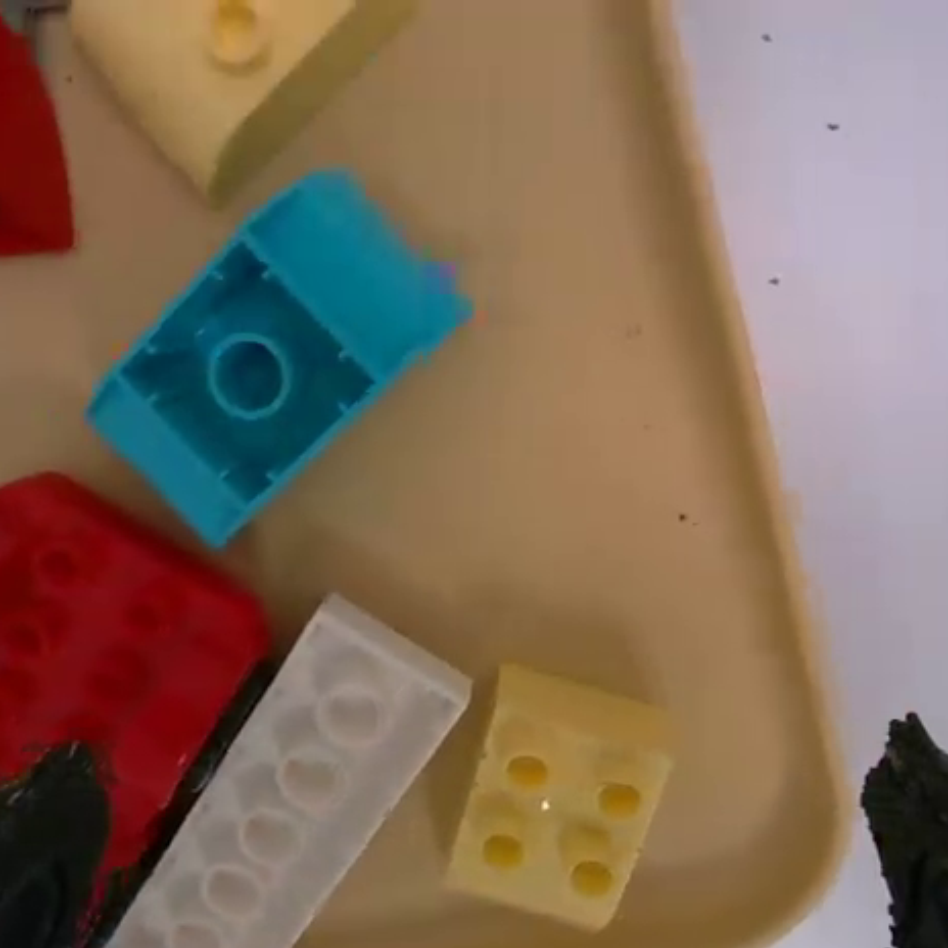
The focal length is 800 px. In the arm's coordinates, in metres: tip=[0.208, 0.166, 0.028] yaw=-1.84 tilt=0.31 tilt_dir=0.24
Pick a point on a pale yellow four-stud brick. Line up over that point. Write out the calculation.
Pale yellow four-stud brick: at (562, 799)
Going straight down, the gripper lands at: (526, 618)
Offset right in the picture ≈ 0.009 m
Offset up in the picture ≈ -0.028 m
Picture right, in the arm's axes = (cos(yaw), sin(yaw)) = (cos(-1.84), sin(-1.84)) = (-0.266, -0.964)
Picture up, in the arm's axes = (-sin(yaw), cos(yaw)) = (0.964, -0.266)
Move = offset right · picture right + offset up · picture up = 0.009 · (-0.266, -0.964) + (-0.028) · (0.964, -0.266) = (-0.029, -0.001) m
New position = tip + move = (0.208, 0.166) + (-0.029, -0.001) = (0.179, 0.165) m
Distance to move = √((-0.029)² + (-0.001)²) = 0.029 m
Lined up before moving (within 0.02 m)? 0.029 ≥ 0.02, so no
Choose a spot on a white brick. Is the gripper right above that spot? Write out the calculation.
White brick: at (282, 808)
Going straight down, the gripper lands at: (526, 618)
Offset right in the picture ≈ -0.044 m
Offset up in the picture ≈ -0.035 m
Picture right, in the arm's axes = (cos(yaw), sin(yaw)) = (cos(-1.84), sin(-1.84)) = (-0.266, -0.964)
Picture up, in the arm's axes = (-sin(yaw), cos(yaw)) = (0.964, -0.266)
Move = offset right · picture right + offset up · picture up = -0.044 · (-0.266, -0.964) + (-0.035) · (0.964, -0.266) = (-0.022, 0.052) m
New position = tip + move = (0.208, 0.166) + (-0.022, 0.052) = (0.186, 0.218) m
Distance to move = √((-0.022)² + 0.052²) = 0.056 m
Lined up (within 0.02 m)? 0.056 ≥ 0.02, so no
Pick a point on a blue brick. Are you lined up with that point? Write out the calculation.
Blue brick: at (282, 348)
Going straight down, the gripper lands at: (526, 618)
Offset right in the picture ≈ -0.036 m
Offset up in the picture ≈ 0.051 m
Picture right, in the arm's axes = (cos(yaw), sin(yaw)) = (cos(-1.84), sin(-1.84)) = (-0.266, -0.964)
Picture up, in the arm's axes = (-sin(yaw), cos(yaw)) = (0.964, -0.266)
Move = offset right · picture right + offset up · picture up = -0.036 · (-0.266, -0.964) + 0.051 · (0.964, -0.266) = (0.059, 0.021) m
New position = tip + move = (0.208, 0.166) + (0.059, 0.021) = (0.267, 0.187) m
Distance to move = √(0.059² + 0.021²) = 0.063 m
Lined up (within 0.02 m)? 0.063 ≥ 0.02, so no
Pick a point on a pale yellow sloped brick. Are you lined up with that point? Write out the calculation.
Pale yellow sloped brick: at (262, 62)
Going straight down, the gripper lands at: (526, 618)
Offset right in the picture ≈ -0.036 m
Offset up in the picture ≈ 0.094 m
Picture right, in the arm's axes = (cos(yaw), sin(yaw)) = (cos(-1.84), sin(-1.84)) = (-0.266, -0.964)
Picture up, in the arm's axes = (-sin(yaw), cos(yaw)) = (0.964, -0.266)
Move = offset right · picture right + offset up · picture up = -0.036 · (-0.266, -0.964) + 0.094 · (0.964, -0.266) = (0.100, 0.010) m
New position = tip + move = (0.208, 0.166) + (0.100, 0.010) = (0.308, 0.176) m
Distance to move = √(0.100² + 0.010²) = 0.100 m
Lined up (within 0.02 m)? 0.100 ≥ 0.02, so no
